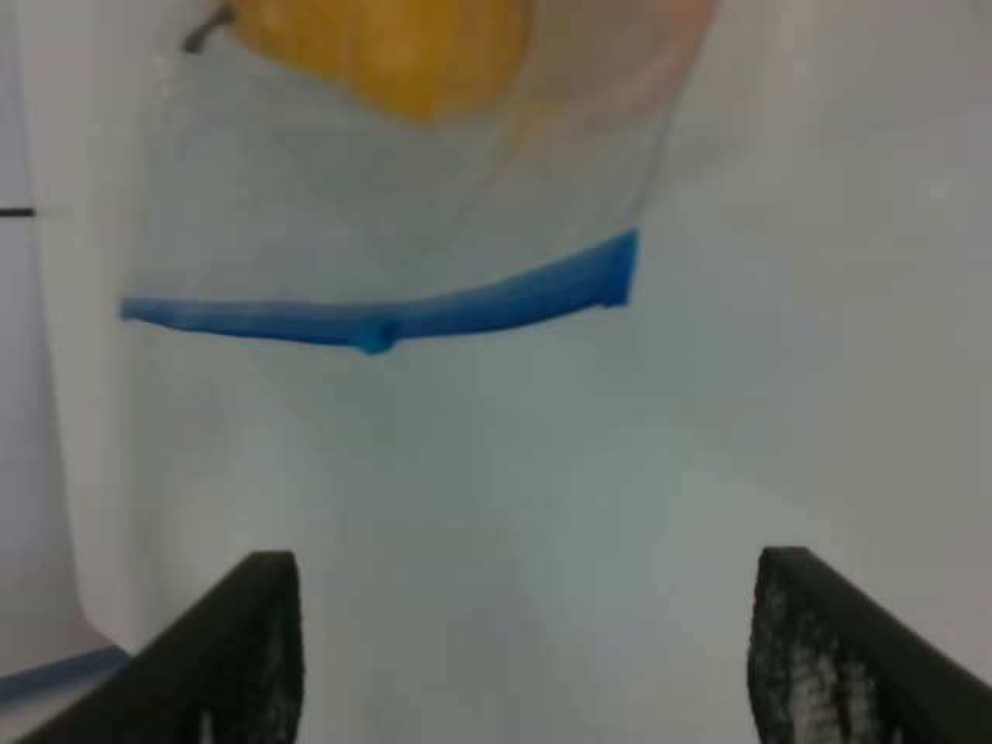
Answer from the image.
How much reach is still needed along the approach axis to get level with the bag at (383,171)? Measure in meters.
Something like 0.252 m.

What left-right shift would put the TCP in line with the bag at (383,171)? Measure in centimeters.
About 4.4 cm left.

